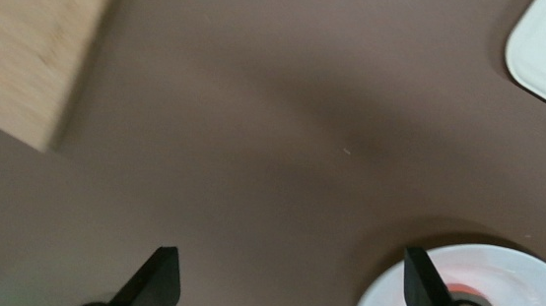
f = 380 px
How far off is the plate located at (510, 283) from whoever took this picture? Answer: 37.0 cm
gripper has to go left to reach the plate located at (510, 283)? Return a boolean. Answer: false
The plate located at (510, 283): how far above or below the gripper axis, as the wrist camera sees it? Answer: 12.5 cm down
